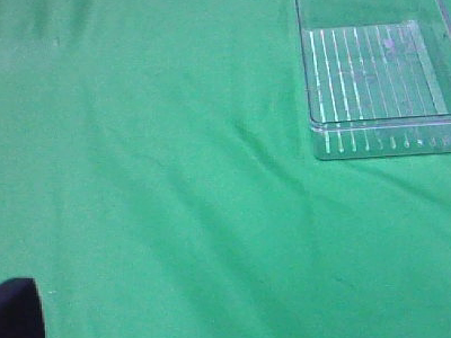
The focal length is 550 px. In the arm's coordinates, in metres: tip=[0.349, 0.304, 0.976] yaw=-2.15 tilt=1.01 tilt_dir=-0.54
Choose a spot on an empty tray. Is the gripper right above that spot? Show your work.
Empty tray: pixel (387, 63)
Where the gripper would land: below the picture
Offset right in the picture ≈ 0.108 m
Offset up in the picture ≈ 0.349 m
Picture right, in the arm's axes = (cos(yaw), sin(yaw)) = (cos(-2.15), sin(-2.15)) = (-0.547, -0.837)
Picture up, in the arm's axes = (-sin(yaw), cos(yaw)) = (0.837, -0.547)
Move = offset right × picture right + offset up × picture up = 0.108 × (-0.547, -0.837) + 0.349 × (0.837, -0.547) = (0.233, -0.281) m
New position = tip + move = (0.349, 0.304) + (0.233, -0.281) = (0.582, 0.023) m
Distance to move = √(0.233² + (-0.281)²) = 0.365 m
Lined up (within 0.02 m)? 0.365 ≥ 0.02, so no
